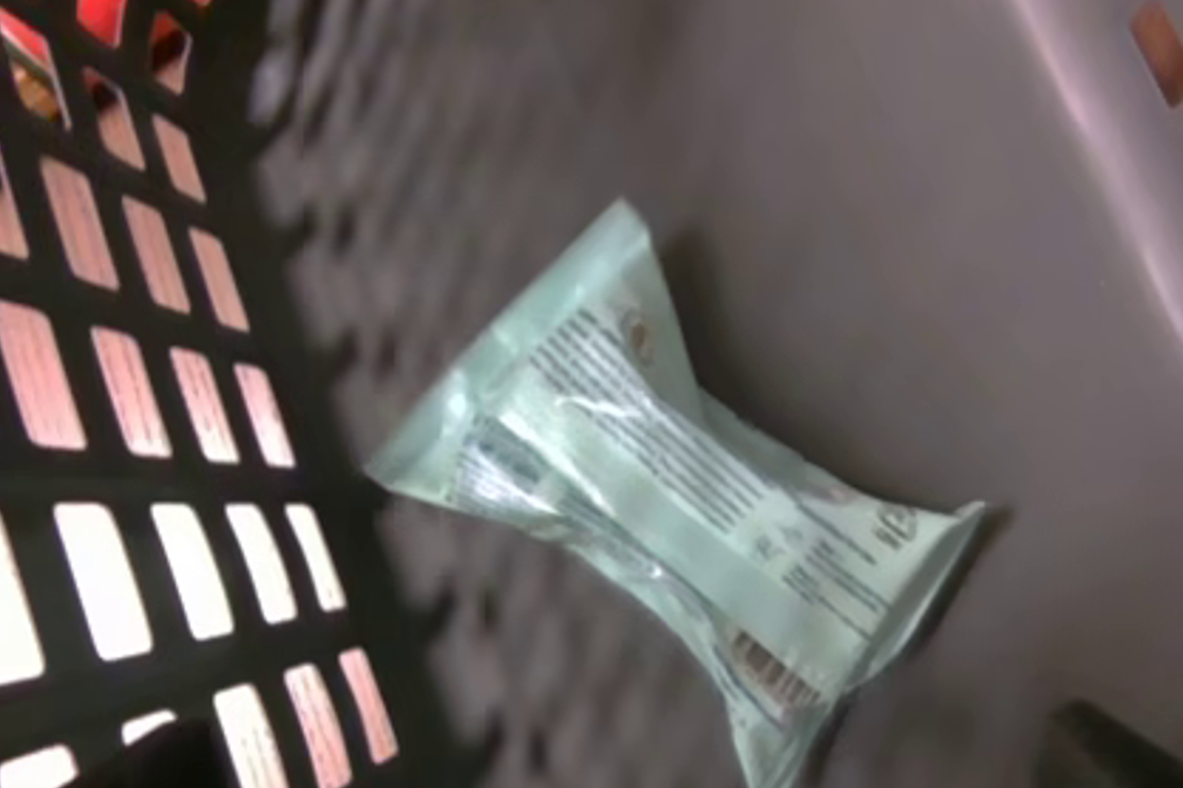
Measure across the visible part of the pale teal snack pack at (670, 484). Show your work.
Actual size ≈ 13.2 cm
Endpoints: (486, 329), (887, 667)
Size in pixels = sqrt((887 - 486)^2 + (667 - 329)^2) = 524 px
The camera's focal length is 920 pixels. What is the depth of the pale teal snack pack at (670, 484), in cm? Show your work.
Distance = focal length * actual size / size in pixels = 920 * 13.2 / 524 = 23.2 cm
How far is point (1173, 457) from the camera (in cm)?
22.9
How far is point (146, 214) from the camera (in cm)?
21.5
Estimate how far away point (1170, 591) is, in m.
0.228
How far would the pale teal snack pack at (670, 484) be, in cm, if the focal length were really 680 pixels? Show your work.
Distance = focal length * actual size / size in pixels = 680 * 13.2 / 524 = 17.1 cm
